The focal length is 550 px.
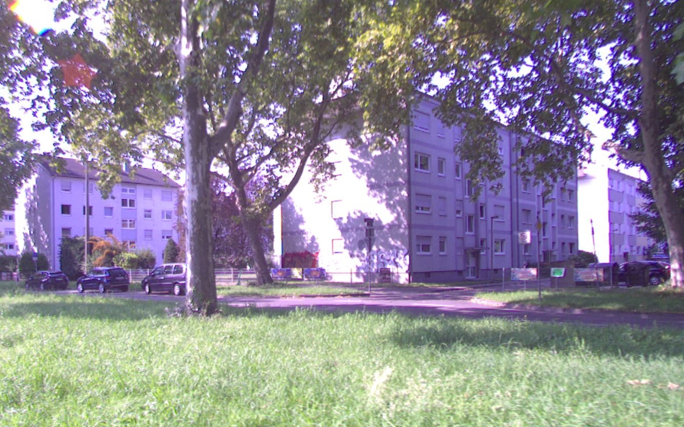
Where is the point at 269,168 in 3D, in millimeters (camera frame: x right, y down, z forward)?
(-4197, -2530, 31403)

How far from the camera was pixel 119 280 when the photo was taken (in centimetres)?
3353

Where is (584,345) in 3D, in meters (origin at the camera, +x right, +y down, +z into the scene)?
(3.23, 1.73, 7.48)

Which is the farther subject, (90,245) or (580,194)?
(580,194)

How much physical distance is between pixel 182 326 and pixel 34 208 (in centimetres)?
6807

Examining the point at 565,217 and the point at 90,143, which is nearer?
the point at 90,143

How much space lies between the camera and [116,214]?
7064 centimetres

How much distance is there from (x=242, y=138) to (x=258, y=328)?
6586 mm

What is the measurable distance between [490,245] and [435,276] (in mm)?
8784

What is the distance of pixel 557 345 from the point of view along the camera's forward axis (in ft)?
23.6

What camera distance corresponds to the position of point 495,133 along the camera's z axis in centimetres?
2650

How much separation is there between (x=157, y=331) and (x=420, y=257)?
29.0m

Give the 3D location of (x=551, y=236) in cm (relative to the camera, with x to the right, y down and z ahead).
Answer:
(2050, 227, 5529)

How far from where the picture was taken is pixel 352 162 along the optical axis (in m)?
39.2

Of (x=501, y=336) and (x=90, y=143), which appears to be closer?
(x=501, y=336)

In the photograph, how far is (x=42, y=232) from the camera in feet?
215

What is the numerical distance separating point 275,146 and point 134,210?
165ft

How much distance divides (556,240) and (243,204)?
122ft

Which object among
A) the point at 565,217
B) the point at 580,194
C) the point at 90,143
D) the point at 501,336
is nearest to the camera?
the point at 501,336

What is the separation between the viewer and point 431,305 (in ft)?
65.4

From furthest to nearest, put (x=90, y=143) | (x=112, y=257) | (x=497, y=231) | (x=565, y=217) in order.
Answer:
(x=565, y=217) → (x=112, y=257) → (x=497, y=231) → (x=90, y=143)

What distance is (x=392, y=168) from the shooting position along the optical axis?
37061 millimetres

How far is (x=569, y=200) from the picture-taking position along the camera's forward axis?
6084 centimetres
